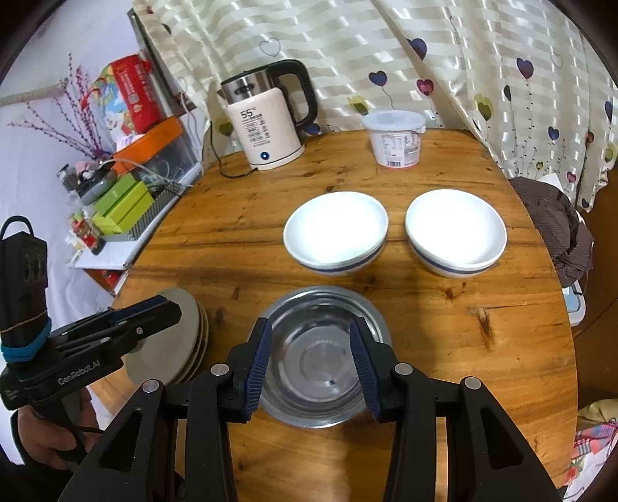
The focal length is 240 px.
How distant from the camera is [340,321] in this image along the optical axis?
0.222m

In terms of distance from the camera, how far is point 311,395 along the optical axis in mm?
193

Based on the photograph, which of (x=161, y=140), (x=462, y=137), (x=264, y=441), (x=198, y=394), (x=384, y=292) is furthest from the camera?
(x=161, y=140)

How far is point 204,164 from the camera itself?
0.636 metres

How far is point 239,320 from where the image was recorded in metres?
0.275

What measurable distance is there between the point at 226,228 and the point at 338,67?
1.615ft

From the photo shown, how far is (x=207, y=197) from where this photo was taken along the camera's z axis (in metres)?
0.520

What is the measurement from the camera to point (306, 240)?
265 millimetres

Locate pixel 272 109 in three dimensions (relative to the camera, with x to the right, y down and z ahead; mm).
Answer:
(-77, -321, 421)

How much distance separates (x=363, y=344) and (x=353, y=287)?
0.551 feet

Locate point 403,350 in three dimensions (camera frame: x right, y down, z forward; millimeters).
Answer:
(89, 83, 201)

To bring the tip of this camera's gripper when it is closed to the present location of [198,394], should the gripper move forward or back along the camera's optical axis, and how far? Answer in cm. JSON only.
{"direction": "back", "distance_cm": 6.7}

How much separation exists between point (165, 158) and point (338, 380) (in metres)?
0.810

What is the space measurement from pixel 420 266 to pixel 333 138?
0.448 metres

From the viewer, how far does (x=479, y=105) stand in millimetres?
406

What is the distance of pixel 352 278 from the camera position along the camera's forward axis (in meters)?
0.270

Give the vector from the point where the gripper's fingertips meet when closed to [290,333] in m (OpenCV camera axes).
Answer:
(-0.019, 0.035, 0.102)

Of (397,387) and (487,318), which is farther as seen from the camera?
(487,318)

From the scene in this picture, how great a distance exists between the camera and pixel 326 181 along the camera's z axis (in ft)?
1.366

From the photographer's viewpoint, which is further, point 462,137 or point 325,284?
point 462,137

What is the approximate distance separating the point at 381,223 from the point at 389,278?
0.065 metres

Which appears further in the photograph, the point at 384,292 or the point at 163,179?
the point at 163,179

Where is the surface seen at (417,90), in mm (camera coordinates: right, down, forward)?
(281, -442, 445)

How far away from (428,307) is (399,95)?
556mm

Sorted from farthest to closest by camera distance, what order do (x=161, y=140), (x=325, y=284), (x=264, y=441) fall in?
(x=161, y=140)
(x=325, y=284)
(x=264, y=441)

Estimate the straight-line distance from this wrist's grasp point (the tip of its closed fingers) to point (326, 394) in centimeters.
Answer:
10.5

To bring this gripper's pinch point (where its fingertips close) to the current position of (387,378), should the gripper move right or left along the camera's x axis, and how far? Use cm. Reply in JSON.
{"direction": "right", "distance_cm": 2.7}
